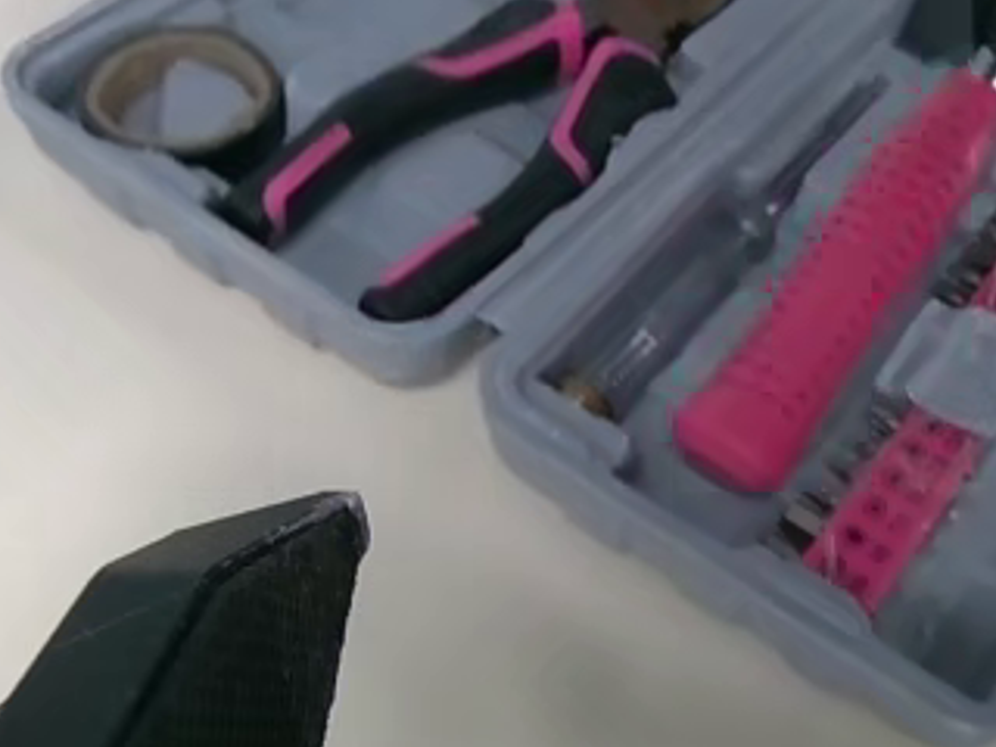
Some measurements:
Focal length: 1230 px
After a left-right mirror of this image, would the tape roll at 129,70 sit in the left or right half?
a: left b: right
Answer: b
Facing the lens head-on, would the tape roll at 129,70 be off to your left or right?
a: right b: left
Answer: a
